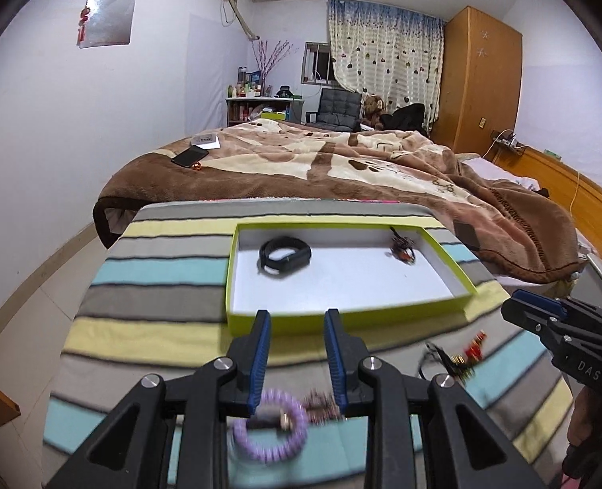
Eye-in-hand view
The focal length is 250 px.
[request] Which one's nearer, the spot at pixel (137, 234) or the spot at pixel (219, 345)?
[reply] spot at pixel (219, 345)
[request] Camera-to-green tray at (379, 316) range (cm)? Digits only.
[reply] 22.0
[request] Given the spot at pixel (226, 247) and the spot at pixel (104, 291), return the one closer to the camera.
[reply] spot at pixel (104, 291)
